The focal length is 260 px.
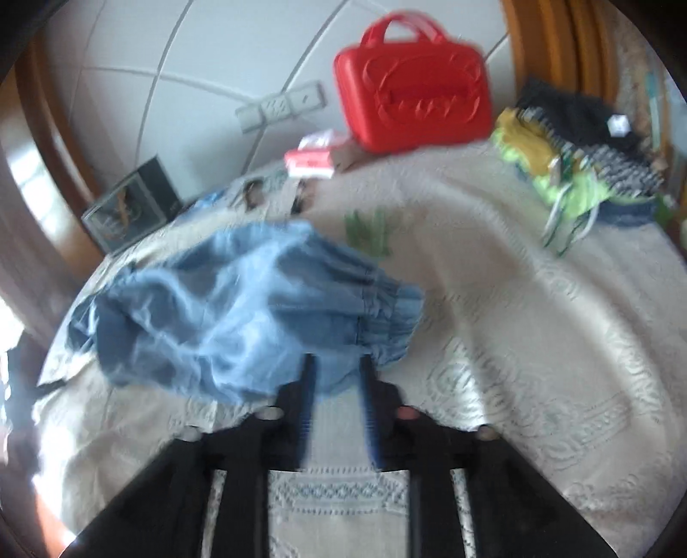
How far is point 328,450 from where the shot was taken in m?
0.166

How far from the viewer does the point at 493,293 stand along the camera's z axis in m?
0.214

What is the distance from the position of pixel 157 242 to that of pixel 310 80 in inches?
23.28

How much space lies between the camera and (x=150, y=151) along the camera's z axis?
0.641 metres

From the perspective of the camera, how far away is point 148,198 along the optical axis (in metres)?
0.511

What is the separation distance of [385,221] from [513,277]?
0.172 m

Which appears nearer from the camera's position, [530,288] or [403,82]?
[530,288]

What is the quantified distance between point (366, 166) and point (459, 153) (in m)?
0.186

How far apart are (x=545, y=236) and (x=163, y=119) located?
1.001 meters

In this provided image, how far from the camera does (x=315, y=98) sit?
60.2cm

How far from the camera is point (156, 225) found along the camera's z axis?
567 millimetres

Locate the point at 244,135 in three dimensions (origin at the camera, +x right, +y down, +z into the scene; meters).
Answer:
(-0.285, -0.479, 0.666)

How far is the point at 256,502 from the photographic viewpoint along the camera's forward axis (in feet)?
0.149

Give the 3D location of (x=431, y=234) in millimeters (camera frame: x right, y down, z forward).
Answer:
(108, -67, 288)

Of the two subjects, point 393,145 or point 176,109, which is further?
point 176,109

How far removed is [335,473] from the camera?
0.153m

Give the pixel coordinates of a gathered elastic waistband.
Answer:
(390, 320)

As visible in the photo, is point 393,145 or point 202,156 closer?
point 393,145
